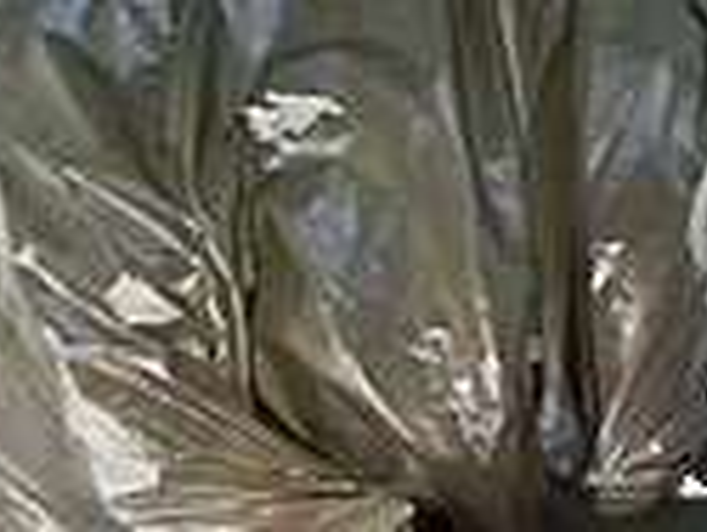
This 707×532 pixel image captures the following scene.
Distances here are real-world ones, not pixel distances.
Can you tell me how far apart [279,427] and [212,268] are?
4.5 centimetres

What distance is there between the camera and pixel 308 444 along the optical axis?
13.3cm

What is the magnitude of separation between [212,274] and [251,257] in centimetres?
1.1

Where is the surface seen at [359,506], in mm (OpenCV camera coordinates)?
(2, 62, 132)

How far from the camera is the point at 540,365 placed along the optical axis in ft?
0.402

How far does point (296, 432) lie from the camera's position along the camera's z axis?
13.3 cm

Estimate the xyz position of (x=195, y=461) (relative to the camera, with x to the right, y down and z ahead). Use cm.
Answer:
(-4.1, 5.1, 13.6)

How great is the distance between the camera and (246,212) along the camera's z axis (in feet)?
0.443

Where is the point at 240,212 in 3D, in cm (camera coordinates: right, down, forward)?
(-2.9, -1.4, 13.6)

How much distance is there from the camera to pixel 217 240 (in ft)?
0.445

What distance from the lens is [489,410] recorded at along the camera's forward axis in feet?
0.385

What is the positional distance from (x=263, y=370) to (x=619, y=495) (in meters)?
0.094

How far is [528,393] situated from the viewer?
12.0 centimetres

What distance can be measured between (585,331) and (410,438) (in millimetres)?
50

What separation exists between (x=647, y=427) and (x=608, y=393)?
1.3 cm

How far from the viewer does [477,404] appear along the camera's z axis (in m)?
0.118

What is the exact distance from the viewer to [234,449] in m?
0.135
